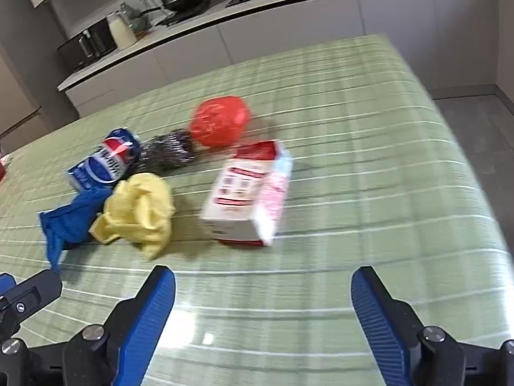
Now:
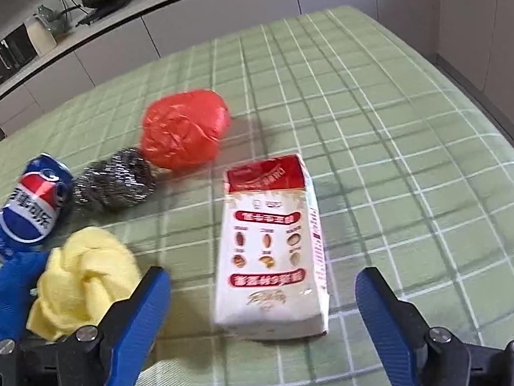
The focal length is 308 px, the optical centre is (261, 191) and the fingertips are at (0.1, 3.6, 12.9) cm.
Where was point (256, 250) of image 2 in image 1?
[236, 188]
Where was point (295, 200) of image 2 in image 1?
[269, 165]
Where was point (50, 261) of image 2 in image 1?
[116, 188]
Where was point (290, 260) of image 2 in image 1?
[253, 195]
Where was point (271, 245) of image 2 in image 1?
[246, 187]
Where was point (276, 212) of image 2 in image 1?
[256, 171]
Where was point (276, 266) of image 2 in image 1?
[244, 197]
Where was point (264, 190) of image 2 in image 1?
[253, 159]
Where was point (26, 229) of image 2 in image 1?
[103, 173]
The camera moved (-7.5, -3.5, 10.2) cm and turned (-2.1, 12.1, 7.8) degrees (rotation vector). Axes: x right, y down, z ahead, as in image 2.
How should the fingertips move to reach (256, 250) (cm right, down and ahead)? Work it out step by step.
In image 1: (236, 188)
Lens distortion: small
With the camera's turn undone = (236, 188) rotated by (2.1, -12.1, -7.8) degrees = (168, 184)
Shift in x = 168 - 256 = -88 px
Pixels from centre = 168 - 261 = -93 px
Depth = (focal length * move right - pixels from centre * move ahead) / shift = (308 * (-7.5) - (-93) * 10.2) / (-88) = (-2310 - (-948.6)) / (-88) = -1361.4 / (-88) = 15.5 cm
Right of the camera = (x - centre x) * depth / focal length = (256 - 261) * 15.5 / 308 = -0.3 cm
Down from the camera = (y - centre y) * depth / focal length = (250 - 191) * 15.5 / 308 = 3.0 cm
From the fingertips = (right, down, depth) - fingertips = (-0.3, 3.0, 15.5) - (0.1, 3.6, 12.9) = (-0.4, -0.6, 2.6) cm
Would the fingertips close on that exact spot? no
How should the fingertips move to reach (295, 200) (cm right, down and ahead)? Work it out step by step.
In image 1: (269, 165)
Lens distortion: small
With the camera's turn undone = (269, 165) rotated by (2.1, -12.1, -7.8) degrees = (199, 157)
Shift in x = 199 - 295 = -96 px
Pixels from centre = 199 - 261 = -62 px
Depth = (focal length * move right - pixels from centre * move ahead) / shift = (308 * (-7.5) - (-62) * 10.2) / (-96) = (-2310 - (-632.4)) / (-96) = -1677.6 / (-96) = 17.5 cm
Right of the camera = (x - centre x) * depth / focal length = (295 - 261) * 17.5 / 308 = 1.9 cm
Down from the camera = (y - centre y) * depth / focal length = (200 - 191) * 17.5 / 308 = 0.5 cm
From the fingertips = (right, down, depth) - fingertips = (1.9, 0.5, 17.5) - (0.1, 3.6, 12.9) = (1.8, -3.1, 4.6) cm
Would the fingertips close on that exact spot? no
